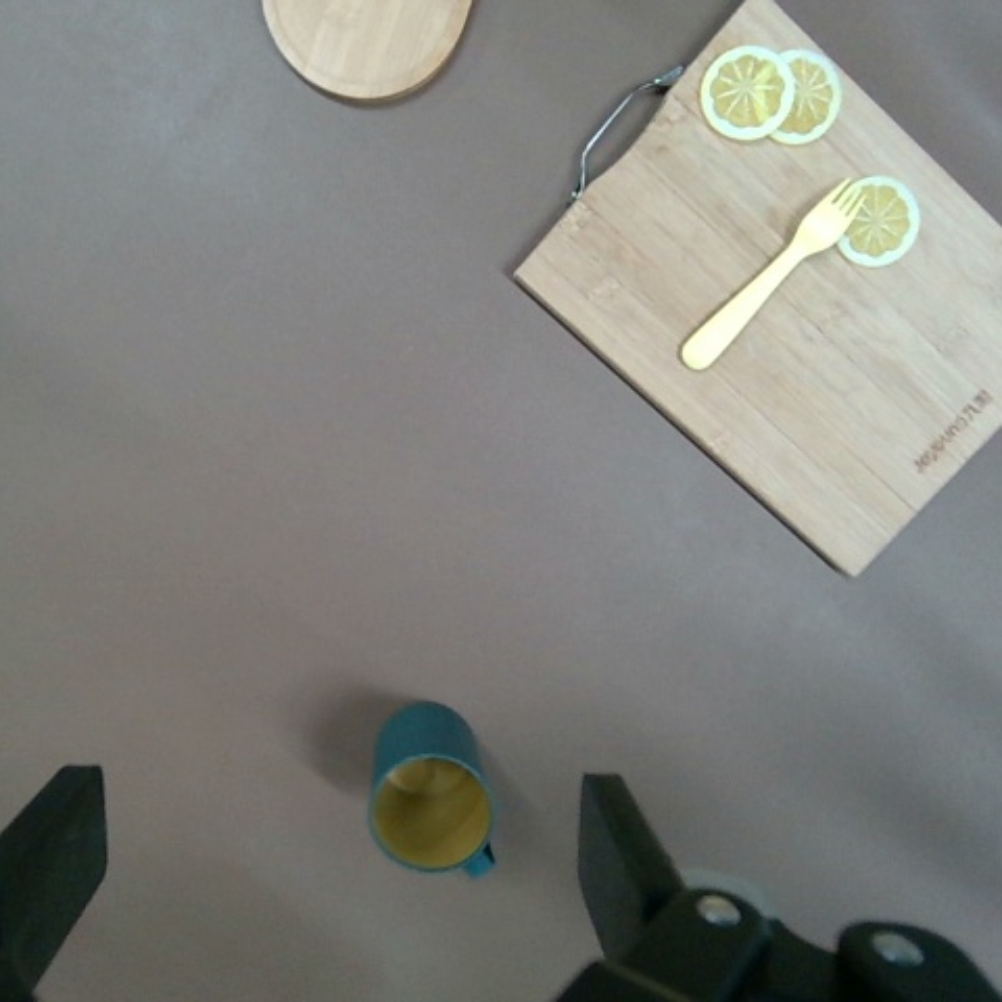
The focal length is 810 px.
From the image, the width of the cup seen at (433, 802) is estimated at 8.4 cm.
